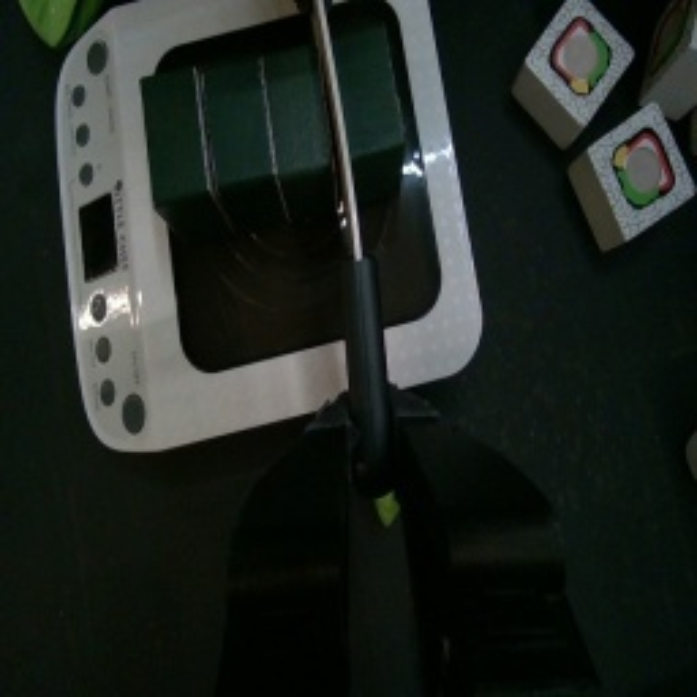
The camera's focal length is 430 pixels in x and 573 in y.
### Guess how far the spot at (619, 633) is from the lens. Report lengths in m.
0.204 m

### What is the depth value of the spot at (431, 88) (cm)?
20.2 cm

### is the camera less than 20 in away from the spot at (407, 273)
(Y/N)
Y

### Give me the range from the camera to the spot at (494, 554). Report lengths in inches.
2.8 in

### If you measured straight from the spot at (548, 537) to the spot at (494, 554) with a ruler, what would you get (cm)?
1.0 cm

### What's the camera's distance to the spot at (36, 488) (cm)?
21.8 cm

